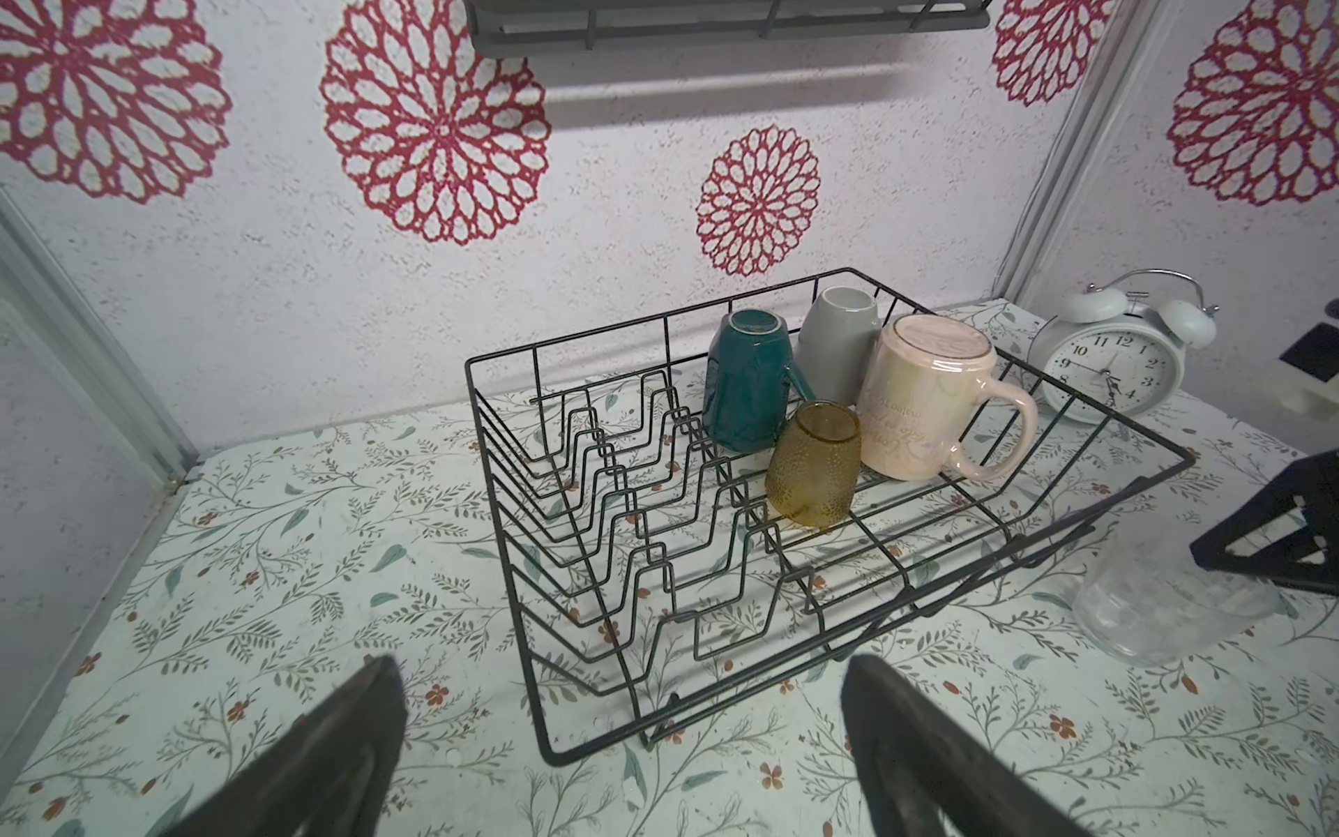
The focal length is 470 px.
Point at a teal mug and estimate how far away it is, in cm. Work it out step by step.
Location: (747, 391)
Edges: (754, 451), (764, 310)
Apparent size = sqrt((764 - 754)^2 + (451 - 310)^2) = 141 px
Actual size ≈ 12.4 cm
Distance = focal length * actual size / apparent size = 470 * 12.4 / 141 = 41.3 cm
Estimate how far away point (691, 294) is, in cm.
61.4
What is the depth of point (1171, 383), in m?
0.445
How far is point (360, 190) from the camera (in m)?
0.448
